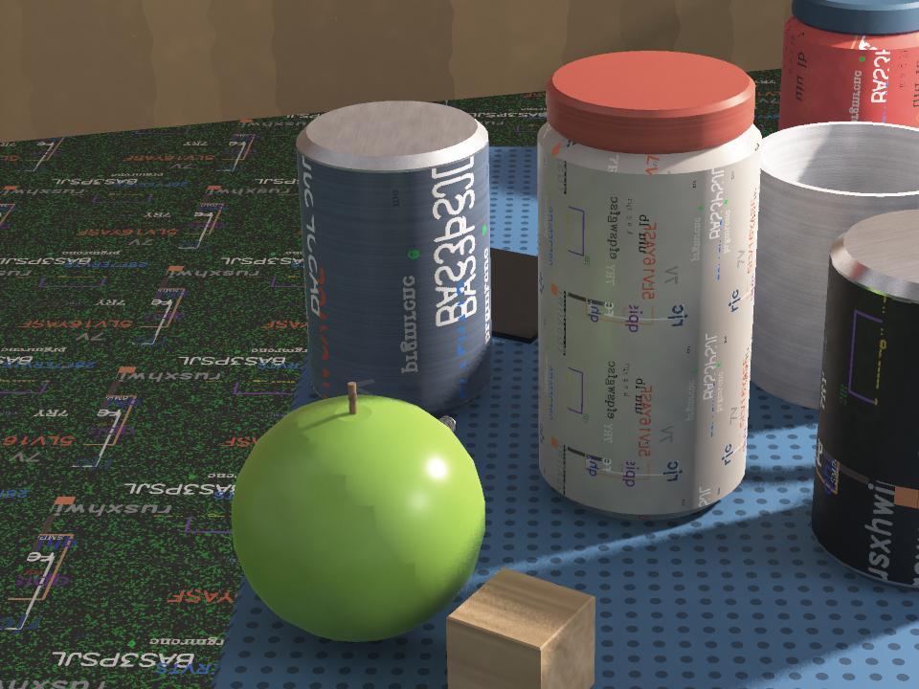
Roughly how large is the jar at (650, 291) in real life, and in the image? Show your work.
True size ≈ 16.3 cm
Opposite edges: (650, 51), (650, 520)
Size in the image = 520 − 51 = 469 px
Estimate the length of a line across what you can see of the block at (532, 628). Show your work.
True size ≈ 4.6 cm
Opposite edges: (446, 628), (594, 628)
Size in the image = 594 − 446 = 148 px
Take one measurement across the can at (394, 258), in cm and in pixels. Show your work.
True size ≈ 7.2 cm
Opposite edges: (303, 260), (489, 257)
Size in the image = √((489 − 303)² + (260 − 257)²) = 186 px
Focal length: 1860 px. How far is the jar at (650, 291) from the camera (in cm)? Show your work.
Depth = focal length × true size / size in the image = 1860 × 16.3 / 469 = 64.6 cm
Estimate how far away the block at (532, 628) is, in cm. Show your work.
Depth = focal length × true size / size in the image = 1860 × 4.6 / 148 = 57.8 cm
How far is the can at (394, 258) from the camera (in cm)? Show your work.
Depth = focal length × true size / size in the image = 1860 × 7.2 / 186 = 72.0 cm
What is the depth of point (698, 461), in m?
0.647
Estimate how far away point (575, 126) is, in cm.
60.7
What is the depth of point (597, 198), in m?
0.607
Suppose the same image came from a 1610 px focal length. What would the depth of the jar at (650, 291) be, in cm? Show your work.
Depth = focal length × true size / size in the image = 1610 × 16.3 / 469 = 56.0 cm
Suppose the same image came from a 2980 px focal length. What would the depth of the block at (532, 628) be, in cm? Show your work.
Depth = focal length × true size / size in the image = 2980 × 4.6 / 148 = 92.6 cm
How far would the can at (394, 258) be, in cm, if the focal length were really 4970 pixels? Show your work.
Depth = focal length × true size / size in the image = 4970 × 7.2 / 186 = 192.4 cm
